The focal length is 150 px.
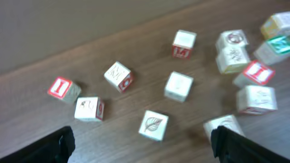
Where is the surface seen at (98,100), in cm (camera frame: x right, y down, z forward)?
(-7.0, 2.7, 21.8)

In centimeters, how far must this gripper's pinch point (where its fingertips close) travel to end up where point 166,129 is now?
12.9

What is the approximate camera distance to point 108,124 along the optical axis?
0.228 metres

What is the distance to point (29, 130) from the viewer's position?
23.8cm

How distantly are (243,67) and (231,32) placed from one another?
0.205 feet

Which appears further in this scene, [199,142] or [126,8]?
[126,8]

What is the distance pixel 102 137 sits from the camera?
0.724 ft

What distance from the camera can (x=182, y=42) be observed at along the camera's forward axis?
0.241 m

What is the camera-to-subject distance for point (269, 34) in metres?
0.254

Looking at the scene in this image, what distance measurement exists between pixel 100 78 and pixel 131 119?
0.095 m

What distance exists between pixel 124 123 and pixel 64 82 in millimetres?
116

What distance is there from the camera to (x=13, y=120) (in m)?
0.249

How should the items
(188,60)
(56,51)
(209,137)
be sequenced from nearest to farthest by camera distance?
(209,137) < (188,60) < (56,51)

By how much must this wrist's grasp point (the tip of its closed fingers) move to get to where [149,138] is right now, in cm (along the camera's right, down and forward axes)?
(0.6, 4.9, 11.8)

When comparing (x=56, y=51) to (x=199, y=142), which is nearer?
(x=199, y=142)

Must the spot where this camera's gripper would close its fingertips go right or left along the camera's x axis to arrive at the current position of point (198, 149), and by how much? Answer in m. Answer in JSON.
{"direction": "right", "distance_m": 0.074}

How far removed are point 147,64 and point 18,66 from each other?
10.22 inches

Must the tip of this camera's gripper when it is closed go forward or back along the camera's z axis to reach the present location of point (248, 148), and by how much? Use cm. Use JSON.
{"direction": "back", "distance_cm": 3.0}

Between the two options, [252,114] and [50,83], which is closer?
[252,114]

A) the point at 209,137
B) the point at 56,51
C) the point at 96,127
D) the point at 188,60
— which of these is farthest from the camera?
the point at 56,51

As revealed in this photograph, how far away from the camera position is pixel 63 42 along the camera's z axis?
0.926 feet

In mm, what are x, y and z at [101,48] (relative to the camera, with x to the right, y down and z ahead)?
(-88, -66, 293)

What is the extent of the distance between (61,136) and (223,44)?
25.2 centimetres

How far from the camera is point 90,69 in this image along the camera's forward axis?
27.4cm

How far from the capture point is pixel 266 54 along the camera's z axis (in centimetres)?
22.9

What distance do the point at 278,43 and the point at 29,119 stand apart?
0.414 metres

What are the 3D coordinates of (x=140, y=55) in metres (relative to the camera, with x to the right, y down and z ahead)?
(-0.009, -0.050, 0.276)
